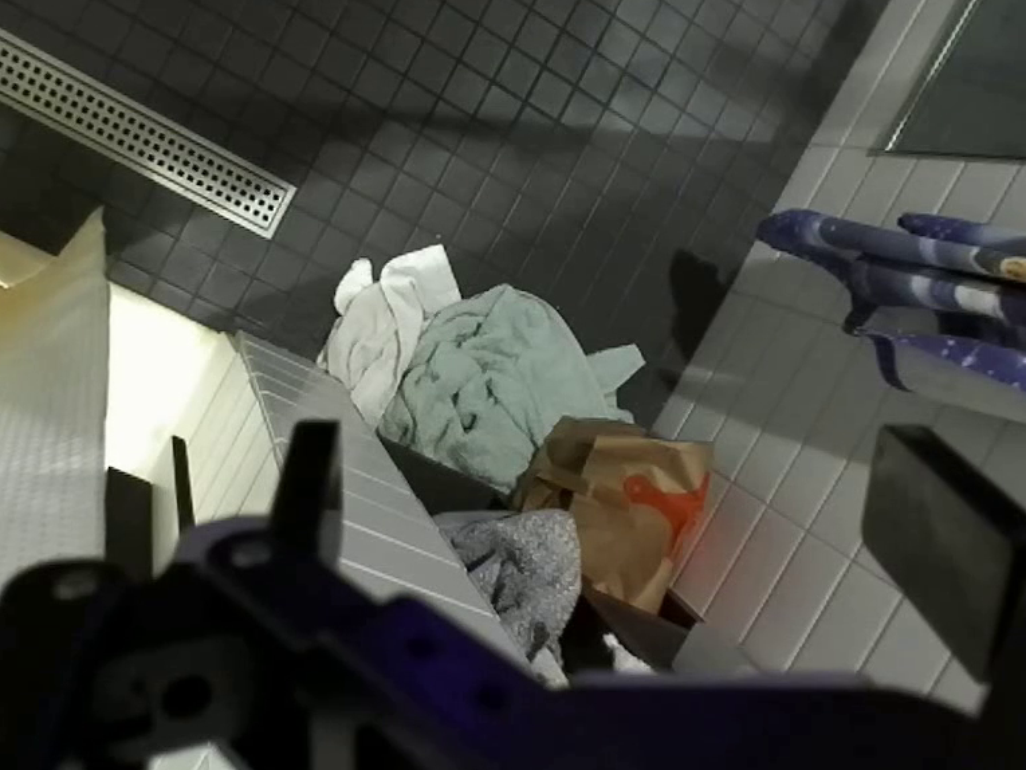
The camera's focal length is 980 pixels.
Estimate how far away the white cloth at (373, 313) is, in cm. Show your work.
Real size ≈ 12.5 cm
Edges: (336, 289), (417, 342)
Apparent size = √((417 - 336)² + (342 - 289)²) = 97 px
Distance = focal length × real size / apparent size = 980 × 12.5 / 97 = 126.3 cm
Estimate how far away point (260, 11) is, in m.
1.167
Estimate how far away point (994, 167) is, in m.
1.098
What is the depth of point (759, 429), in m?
1.250
